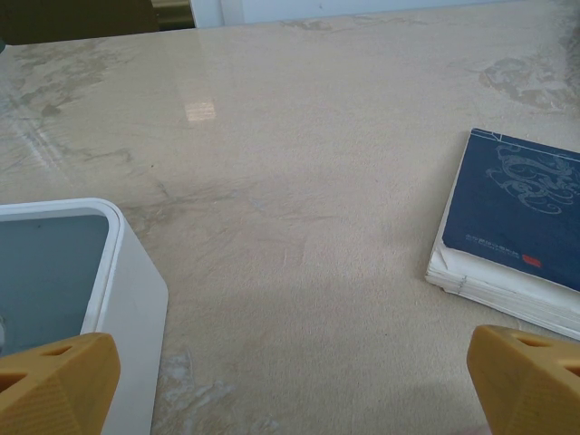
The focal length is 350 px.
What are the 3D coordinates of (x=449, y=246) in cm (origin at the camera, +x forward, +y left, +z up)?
(15.7, -7.3, -1.4)

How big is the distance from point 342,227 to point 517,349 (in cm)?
13.1

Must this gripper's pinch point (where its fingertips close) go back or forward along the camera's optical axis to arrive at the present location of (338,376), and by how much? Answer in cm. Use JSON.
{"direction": "forward", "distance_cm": 5.9}

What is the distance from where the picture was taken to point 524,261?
0.153 metres

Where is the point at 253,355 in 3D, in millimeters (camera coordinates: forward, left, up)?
(160, 15, -64)

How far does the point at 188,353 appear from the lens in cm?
16.2

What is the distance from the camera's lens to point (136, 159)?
249 mm

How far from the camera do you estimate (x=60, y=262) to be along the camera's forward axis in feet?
0.472

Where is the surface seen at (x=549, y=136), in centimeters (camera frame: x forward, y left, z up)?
(24.2, -18.2, 5.5)

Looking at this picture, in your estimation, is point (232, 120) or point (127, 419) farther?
point (232, 120)

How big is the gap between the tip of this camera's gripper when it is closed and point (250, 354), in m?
0.074

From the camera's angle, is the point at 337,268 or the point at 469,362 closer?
the point at 469,362

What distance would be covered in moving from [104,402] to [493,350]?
0.315 feet

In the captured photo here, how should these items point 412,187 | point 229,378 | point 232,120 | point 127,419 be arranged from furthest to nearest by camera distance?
point 232,120
point 412,187
point 229,378
point 127,419

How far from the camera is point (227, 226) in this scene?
0.679 feet

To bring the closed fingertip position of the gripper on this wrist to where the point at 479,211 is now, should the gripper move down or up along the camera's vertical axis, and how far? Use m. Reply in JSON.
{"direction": "up", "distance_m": 0.036}

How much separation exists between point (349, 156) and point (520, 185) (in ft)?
0.334

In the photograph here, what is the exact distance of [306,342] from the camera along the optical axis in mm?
162

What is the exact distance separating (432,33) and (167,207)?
30.4cm

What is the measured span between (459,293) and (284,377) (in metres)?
0.093

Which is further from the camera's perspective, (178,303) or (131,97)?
(131,97)

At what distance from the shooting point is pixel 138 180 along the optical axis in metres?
0.235

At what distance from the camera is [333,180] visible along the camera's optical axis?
0.226 m

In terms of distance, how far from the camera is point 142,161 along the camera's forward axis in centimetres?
24.7

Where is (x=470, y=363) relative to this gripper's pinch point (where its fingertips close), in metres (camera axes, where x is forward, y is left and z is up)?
(-0.001, -0.048, -0.005)

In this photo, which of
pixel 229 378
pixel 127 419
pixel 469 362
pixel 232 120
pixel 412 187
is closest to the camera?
pixel 469 362

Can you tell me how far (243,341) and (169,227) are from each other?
0.276 feet
